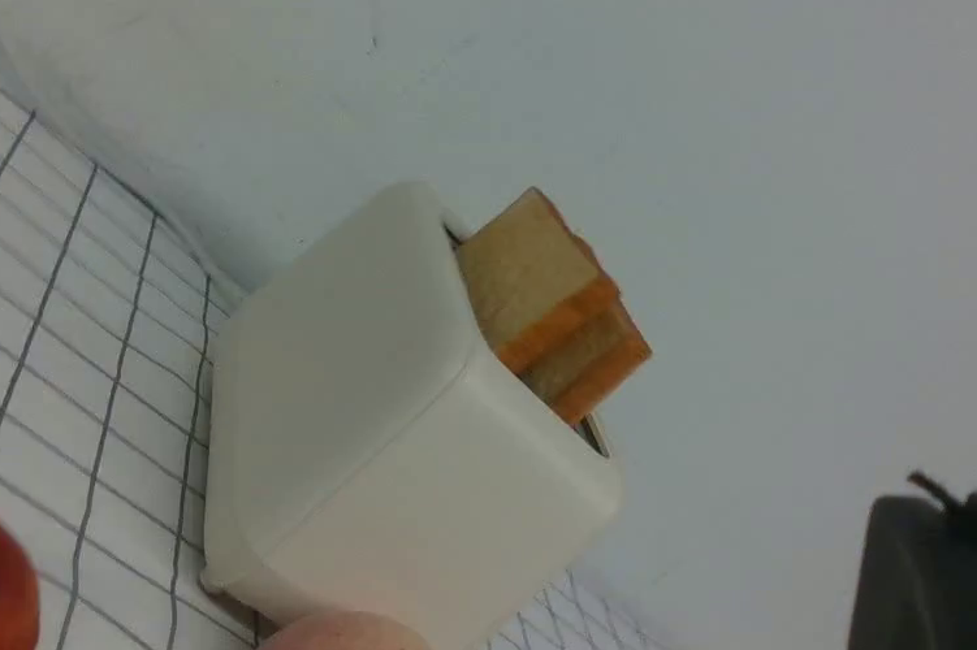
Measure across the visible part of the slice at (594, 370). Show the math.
True size ≈ 3.1 cm
Endpoints: (569, 338), (611, 391)
Size in the image = √((611 − 569)² + (391 − 338)²) = 68 px
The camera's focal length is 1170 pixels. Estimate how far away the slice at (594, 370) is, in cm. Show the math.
Depth = focal length × true size ÷ size in the image = 1170 × 3.1 ÷ 68 = 53.3 cm
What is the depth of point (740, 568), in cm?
99.0
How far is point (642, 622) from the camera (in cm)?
99.8
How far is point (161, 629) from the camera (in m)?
0.472
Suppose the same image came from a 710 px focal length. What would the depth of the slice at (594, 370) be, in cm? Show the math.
Depth = focal length × true size ÷ size in the image = 710 × 3.1 ÷ 68 = 32.4 cm
